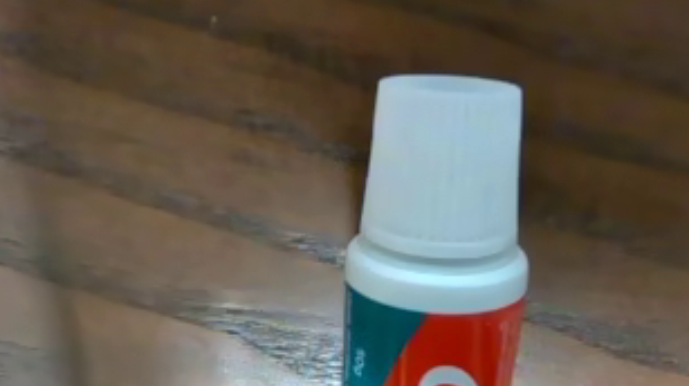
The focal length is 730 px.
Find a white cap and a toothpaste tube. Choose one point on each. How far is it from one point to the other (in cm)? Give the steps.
White cap: pixel (443, 189), depth ≈ 7.8 cm
Toothpaste tube: pixel (438, 270), depth ≈ 7.9 cm
Gap in the image plane ≈ 0.9 cm
Depth gap = 7.9 − 7.8 = 0.1 cm
Distance = √(gap in the image plane² + depth gap²) = √(0.9² + 0.1²) = 0.9 cm
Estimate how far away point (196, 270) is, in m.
0.101
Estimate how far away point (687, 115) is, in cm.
9.2
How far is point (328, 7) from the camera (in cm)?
8.9
